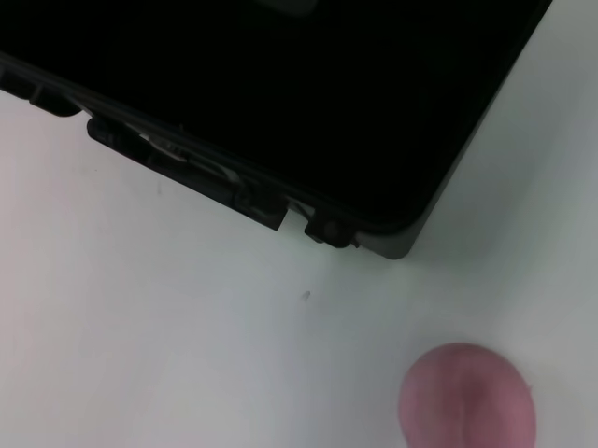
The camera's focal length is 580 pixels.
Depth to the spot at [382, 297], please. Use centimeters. 32.1 cm
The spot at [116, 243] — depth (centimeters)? 35.7 cm
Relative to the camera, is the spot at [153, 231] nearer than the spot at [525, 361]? nope
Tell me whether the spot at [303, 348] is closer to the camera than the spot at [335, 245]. nope
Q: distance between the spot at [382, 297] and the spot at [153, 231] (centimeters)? 14.2 cm
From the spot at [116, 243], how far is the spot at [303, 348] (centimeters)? 13.1 cm
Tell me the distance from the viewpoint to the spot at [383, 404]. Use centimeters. 31.2 cm
